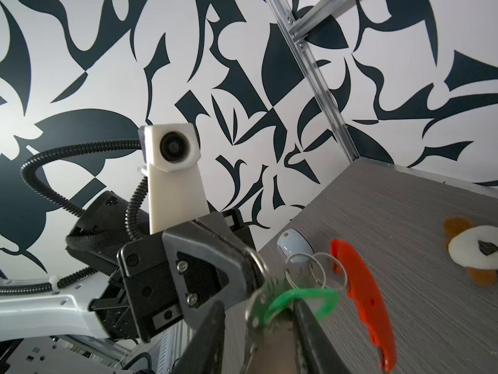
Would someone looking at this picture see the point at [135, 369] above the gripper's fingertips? no
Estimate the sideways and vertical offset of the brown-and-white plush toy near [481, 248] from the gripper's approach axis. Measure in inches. right by 12.9 inches; down by 4.8 inches
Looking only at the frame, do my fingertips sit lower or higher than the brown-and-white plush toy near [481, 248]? lower
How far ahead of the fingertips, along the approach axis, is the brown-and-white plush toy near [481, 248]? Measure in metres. 0.170 metres
